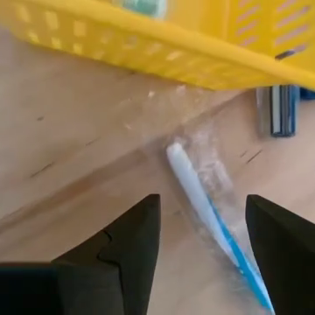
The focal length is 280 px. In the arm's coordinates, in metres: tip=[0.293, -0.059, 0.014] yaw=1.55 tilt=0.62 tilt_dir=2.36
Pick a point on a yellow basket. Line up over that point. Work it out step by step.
Yellow basket: at (185, 39)
Where the gripper would land: (188, 206)
Offset right in the image: about -0.029 m
Offset up in the image: about 0.042 m
Image right, in the arm's axes = (cos(yaw), sin(yaw)) = (cos(1.55), sin(1.55)) = (0.021, 1.000)
Image up, in the arm's axes = (-sin(yaw), cos(yaw)) = (-1.000, 0.021)
Move = offset right * image right + offset up * image up = -0.029 * (0.021, 1.000) + 0.042 * (-1.000, 0.021) = (-0.043, -0.028) m
New position = tip + move = (0.293, -0.059) + (-0.043, -0.028) = (0.250, -0.087) m
Distance to move = sqrt((-0.043)^2 + (-0.028)^2) = 0.051 m
Lined up before the move (within 0.02 m)? 0.051 >= 0.02, so no
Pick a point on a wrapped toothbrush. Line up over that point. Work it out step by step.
Wrapped toothbrush: at (207, 220)
Where the gripper would land: (188, 206)
Offset right in the image: about 0.009 m
Offset up in the image: about -0.006 m
Image right, in the arm's axes = (cos(yaw), sin(yaw)) = (cos(1.55), sin(1.55)) = (0.021, 1.000)
Image up, in the arm's axes = (-sin(yaw), cos(yaw)) = (-1.000, 0.021)
Move = offset right * image right + offset up * image up = 0.009 * (0.021, 1.000) + (-0.006) * (-1.000, 0.021) = (0.006, 0.009) m
New position = tip + move = (0.293, -0.059) + (0.006, 0.009) = (0.299, -0.050) m
Distance to move = sqrt(0.006^2 + 0.009^2) = 0.011 m
Lined up before the move (within 0.02 m)? 0.011 < 0.02, so yes
